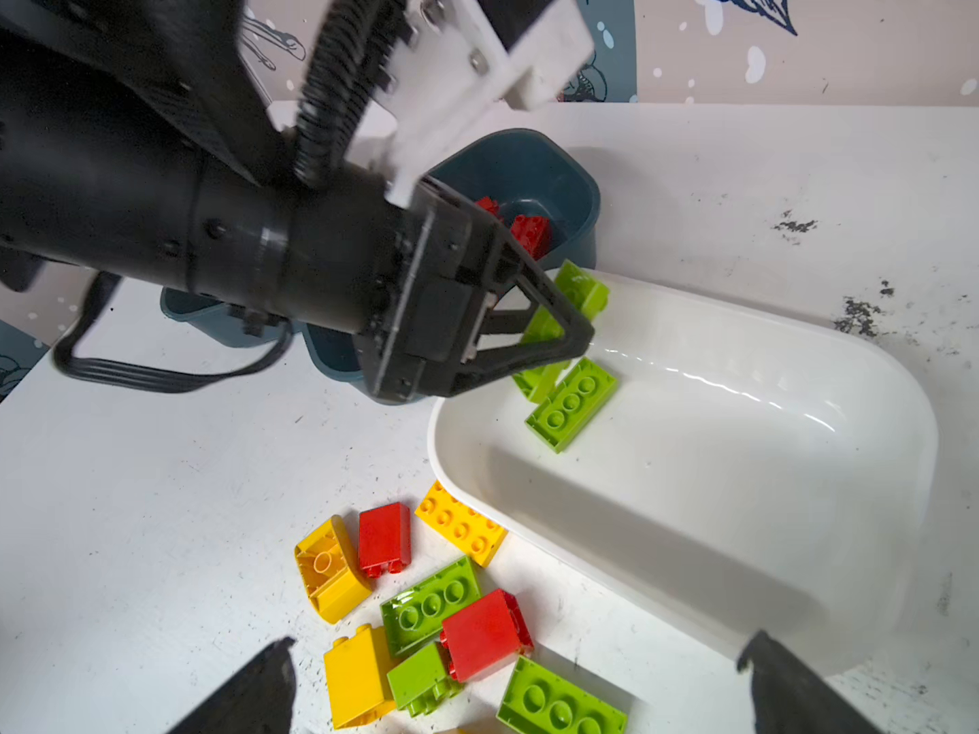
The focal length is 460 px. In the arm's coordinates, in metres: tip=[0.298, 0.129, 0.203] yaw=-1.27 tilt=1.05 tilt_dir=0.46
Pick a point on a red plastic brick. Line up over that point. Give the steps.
Red plastic brick: at (482, 636)
Where the gripper would land: (614, 687)
Offset right in the picture ≈ -0.066 m
Offset up in the picture ≈ 0.023 m
Picture right, in the arm's axes = (cos(yaw), sin(yaw)) = (cos(-1.27), sin(-1.27)) = (0.296, -0.955)
Picture up, in the arm's axes = (-sin(yaw), cos(yaw)) = (0.955, 0.296)
Move = offset right × picture right + offset up × picture up = -0.066 × (0.296, -0.955) + 0.023 × (0.955, 0.296) = (0.002, 0.070) m
Goal = tip + move = (0.298, 0.129) + (0.002, 0.070) = (0.300, 0.199) m
Length of the move = √(0.002² + 0.070²) = 0.070 m
Lined up to begin with (within 0.02 m)? 0.070 ≥ 0.02, so no
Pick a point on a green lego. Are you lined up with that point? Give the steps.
Green lego: at (550, 709)
Where the gripper would land: (614, 687)
Offset right in the picture ≈ -0.033 m
Offset up in the picture ≈ -0.010 m
Picture right, in the arm's axes = (cos(yaw), sin(yaw)) = (cos(-1.27), sin(-1.27)) = (0.296, -0.955)
Picture up, in the arm's axes = (-sin(yaw), cos(yaw)) = (0.955, 0.296)
Move = offset right × picture right + offset up × picture up = -0.033 × (0.296, -0.955) + (-0.010) × (0.955, 0.296) = (-0.019, 0.029) m
Goal = tip + move = (0.298, 0.129) + (-0.019, 0.029) = (0.279, 0.158) m
Length of the move = √((-0.019)² + 0.029²) = 0.035 m
Lined up (within 0.02 m)? 0.035 ≥ 0.02, so no
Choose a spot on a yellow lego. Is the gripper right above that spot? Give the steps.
Yellow lego: at (473, 534)
Where the gripper would land: (614, 687)
Offset right in the picture ≈ -0.082 m
Offset up in the picture ≈ 0.083 m
Picture right, in the arm's axes = (cos(yaw), sin(yaw)) = (cos(-1.27), sin(-1.27)) = (0.296, -0.955)
Picture up, in the arm's axes = (-sin(yaw), cos(yaw)) = (0.955, 0.296)
Move = offset right × picture right + offset up × picture up = -0.082 × (0.296, -0.955) + 0.083 × (0.955, 0.296) = (0.055, 0.103) m
Goal = tip + move = (0.298, 0.129) + (0.055, 0.103) = (0.353, 0.232) m
Length of the move = √(0.055² + 0.103²) = 0.117 m
Lined up (within 0.02 m)? 0.117 ≥ 0.02, so no
